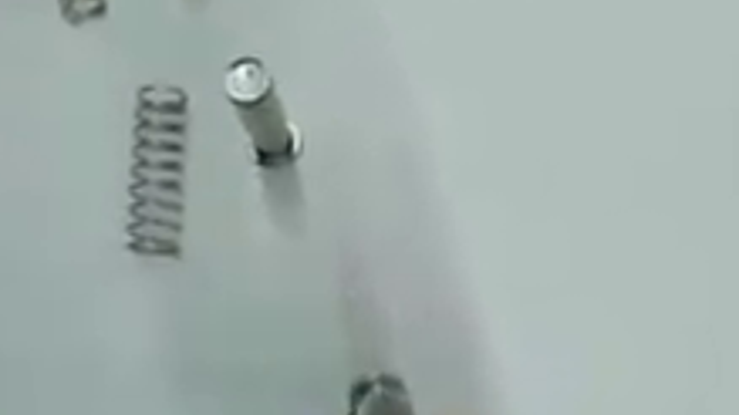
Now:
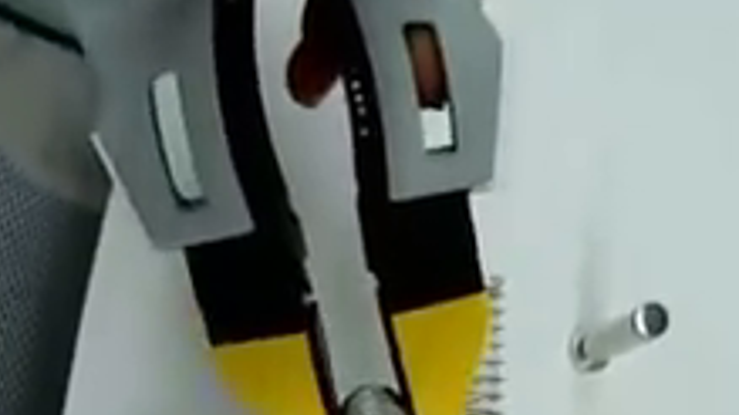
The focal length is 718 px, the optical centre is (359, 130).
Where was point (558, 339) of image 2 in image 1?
out of view
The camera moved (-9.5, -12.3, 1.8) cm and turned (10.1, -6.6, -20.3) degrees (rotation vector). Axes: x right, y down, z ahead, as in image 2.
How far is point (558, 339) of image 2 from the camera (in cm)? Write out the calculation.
In image 1: out of view, so can't triangulate
Depth by eye ≈ 24.7 cm
